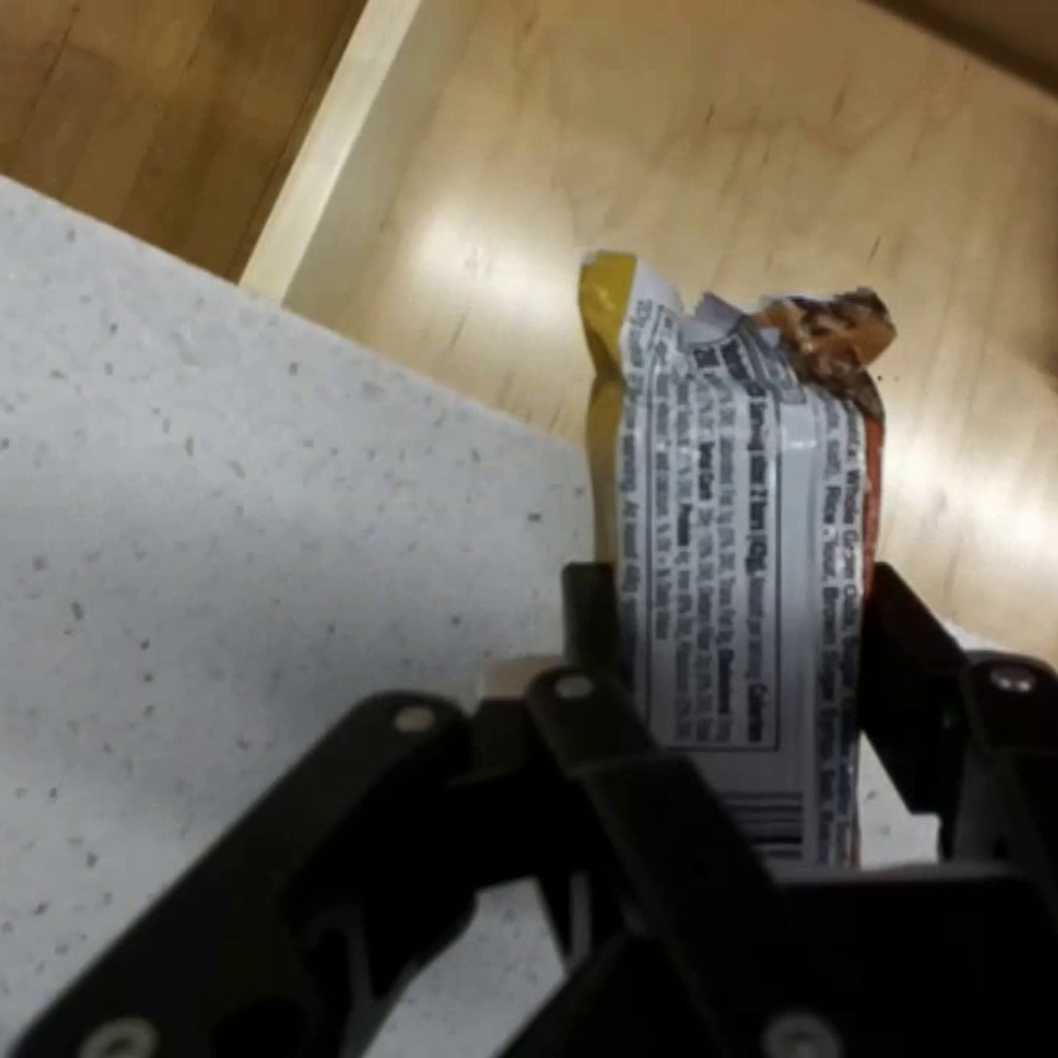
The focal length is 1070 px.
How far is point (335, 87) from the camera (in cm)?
28.1
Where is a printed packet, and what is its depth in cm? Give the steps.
Location: (738, 413)
Edges: (599, 554), (869, 573)
Span in pixels = sqrt((869 - 599)**2 + (573 - 554)**2) = 271 px
Physical span ~ 3.8 cm
Distance from the camera = focal length * physical span / span in pixels = 1070 * 3.8 / 271 = 15.0 cm
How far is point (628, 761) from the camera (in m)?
0.103
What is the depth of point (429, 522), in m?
0.224
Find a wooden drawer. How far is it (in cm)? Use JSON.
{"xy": [778, 141], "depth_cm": 37.7}
